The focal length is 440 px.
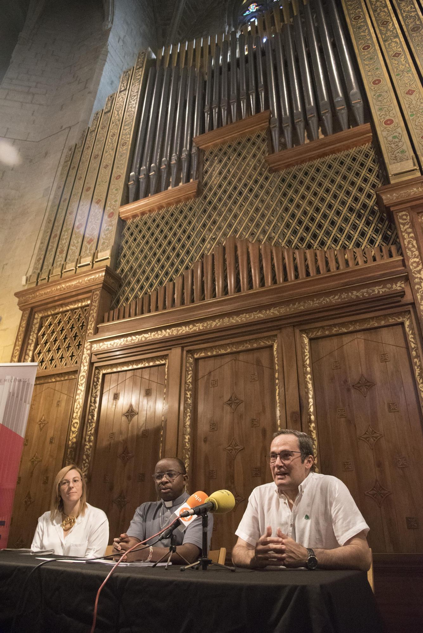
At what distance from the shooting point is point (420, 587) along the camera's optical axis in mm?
2943

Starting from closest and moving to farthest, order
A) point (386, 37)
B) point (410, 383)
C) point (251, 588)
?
1. point (251, 588)
2. point (410, 383)
3. point (386, 37)

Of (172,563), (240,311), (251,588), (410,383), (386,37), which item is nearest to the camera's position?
(251,588)

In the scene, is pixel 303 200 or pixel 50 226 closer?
pixel 303 200

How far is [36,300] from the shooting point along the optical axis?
19.4ft

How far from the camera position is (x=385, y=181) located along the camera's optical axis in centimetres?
461

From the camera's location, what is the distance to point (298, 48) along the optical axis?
20.5ft

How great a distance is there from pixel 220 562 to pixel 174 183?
4841 millimetres

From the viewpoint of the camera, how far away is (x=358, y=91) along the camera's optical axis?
16.8 ft

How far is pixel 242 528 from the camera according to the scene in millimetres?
2188

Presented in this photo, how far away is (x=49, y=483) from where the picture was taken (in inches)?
185

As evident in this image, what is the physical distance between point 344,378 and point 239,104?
14.8ft

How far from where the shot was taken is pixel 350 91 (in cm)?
519

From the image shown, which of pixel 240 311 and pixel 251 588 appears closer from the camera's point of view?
pixel 251 588

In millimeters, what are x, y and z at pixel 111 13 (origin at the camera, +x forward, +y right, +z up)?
(9148, -2088, 6328)

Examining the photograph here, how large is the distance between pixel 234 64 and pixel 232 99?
947 mm

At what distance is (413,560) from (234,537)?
4.53 ft

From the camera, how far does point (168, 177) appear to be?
632cm

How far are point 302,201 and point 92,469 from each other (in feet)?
12.1

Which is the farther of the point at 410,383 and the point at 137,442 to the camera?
the point at 137,442

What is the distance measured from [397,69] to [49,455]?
19.3 ft

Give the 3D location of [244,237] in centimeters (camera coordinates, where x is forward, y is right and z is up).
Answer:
(502, 37, 91)

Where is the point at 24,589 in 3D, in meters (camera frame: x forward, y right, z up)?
(1.67, -0.72, -1.04)
